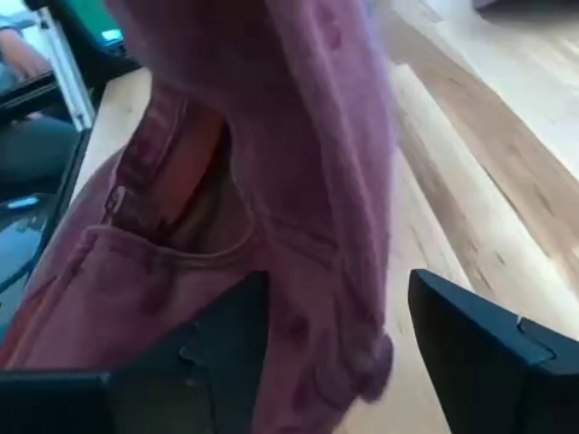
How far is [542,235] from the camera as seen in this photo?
220 millimetres

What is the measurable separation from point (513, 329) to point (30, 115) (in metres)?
0.716

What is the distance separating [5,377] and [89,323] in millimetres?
100

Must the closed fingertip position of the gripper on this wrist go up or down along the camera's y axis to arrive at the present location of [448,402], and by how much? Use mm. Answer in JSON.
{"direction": "down", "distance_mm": 21}

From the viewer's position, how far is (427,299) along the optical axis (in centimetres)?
9.2

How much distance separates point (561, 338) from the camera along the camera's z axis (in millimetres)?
65

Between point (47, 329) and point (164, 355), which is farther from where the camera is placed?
point (47, 329)

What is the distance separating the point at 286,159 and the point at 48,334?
0.094 meters

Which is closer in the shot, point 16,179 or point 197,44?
point 197,44

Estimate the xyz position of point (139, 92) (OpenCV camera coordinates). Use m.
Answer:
(-0.194, -0.162, 0.518)

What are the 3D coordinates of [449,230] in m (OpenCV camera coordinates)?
(0.102, 0.009, 0.243)

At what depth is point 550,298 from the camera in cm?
19.8

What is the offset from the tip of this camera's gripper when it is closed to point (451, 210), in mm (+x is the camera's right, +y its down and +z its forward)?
(91, -23, 143)

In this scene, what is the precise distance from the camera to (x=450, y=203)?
0.255 metres

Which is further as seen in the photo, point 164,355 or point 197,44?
point 197,44

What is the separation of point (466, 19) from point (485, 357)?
406mm

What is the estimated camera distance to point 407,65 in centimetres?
36.5

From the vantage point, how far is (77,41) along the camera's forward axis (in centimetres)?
52.7

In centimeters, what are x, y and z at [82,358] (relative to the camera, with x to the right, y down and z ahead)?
(-6.4, 4.4, 12.3)

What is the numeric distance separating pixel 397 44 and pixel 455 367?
0.384 meters

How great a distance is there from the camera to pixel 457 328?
0.078 metres

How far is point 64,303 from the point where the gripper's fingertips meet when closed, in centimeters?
9.1

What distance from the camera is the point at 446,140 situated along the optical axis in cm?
29.1

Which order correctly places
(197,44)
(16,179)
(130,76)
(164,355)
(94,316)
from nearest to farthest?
(164,355) → (197,44) → (94,316) → (130,76) → (16,179)

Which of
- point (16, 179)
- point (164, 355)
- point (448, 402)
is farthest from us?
point (16, 179)

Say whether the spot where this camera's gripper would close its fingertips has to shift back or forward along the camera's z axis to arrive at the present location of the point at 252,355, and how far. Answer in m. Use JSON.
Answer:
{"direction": "back", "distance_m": 0.024}

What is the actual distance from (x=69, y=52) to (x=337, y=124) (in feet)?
1.791
